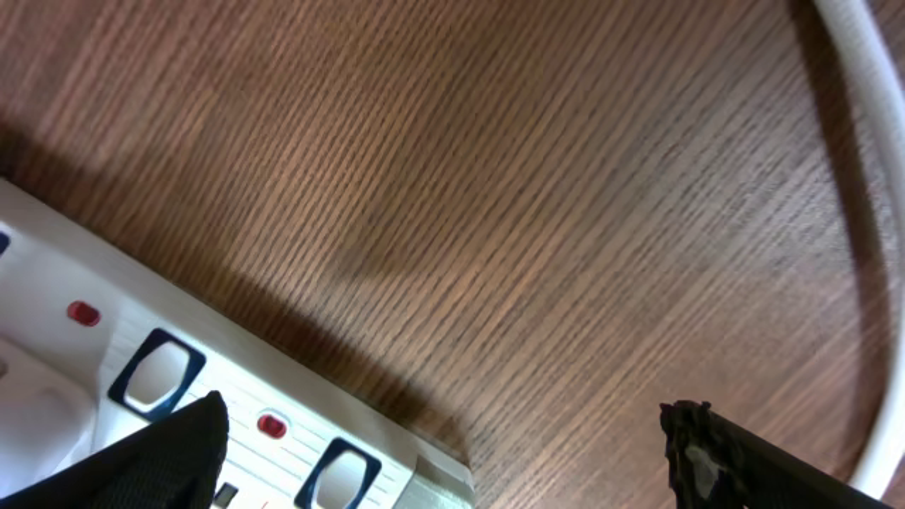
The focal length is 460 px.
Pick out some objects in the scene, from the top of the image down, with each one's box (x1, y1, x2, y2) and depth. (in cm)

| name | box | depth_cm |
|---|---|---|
| white cable | [814, 0, 905, 499] | 11.9 |
| white power strip | [0, 181, 472, 509] | 11.3 |

